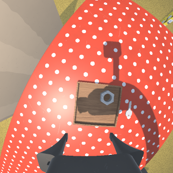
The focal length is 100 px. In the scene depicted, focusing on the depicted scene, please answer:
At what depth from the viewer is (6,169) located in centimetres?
27.3

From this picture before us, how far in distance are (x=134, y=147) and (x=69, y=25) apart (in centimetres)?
43.1

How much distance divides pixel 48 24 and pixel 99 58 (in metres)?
0.625

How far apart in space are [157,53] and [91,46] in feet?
0.720

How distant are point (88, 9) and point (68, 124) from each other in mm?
346

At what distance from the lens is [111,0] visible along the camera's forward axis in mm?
260

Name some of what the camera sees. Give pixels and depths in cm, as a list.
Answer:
- nut [110, 99]: 25.7 cm
- key [129, 110]: 27.2 cm
- tray [94, 106]: 26.8 cm

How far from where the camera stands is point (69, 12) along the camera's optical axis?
1.122 m

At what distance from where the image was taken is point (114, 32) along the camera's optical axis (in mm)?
265

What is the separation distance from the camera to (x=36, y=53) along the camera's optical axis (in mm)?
744

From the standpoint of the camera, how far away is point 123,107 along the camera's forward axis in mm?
274

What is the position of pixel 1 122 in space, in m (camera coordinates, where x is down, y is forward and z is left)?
(0.561, 1.149, 1.298)

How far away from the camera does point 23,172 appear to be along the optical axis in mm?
275

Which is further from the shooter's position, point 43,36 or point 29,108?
point 43,36

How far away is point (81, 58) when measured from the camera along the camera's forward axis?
0.870 ft

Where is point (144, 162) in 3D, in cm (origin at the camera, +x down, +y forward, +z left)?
(29.5, 28.8, -23.5)
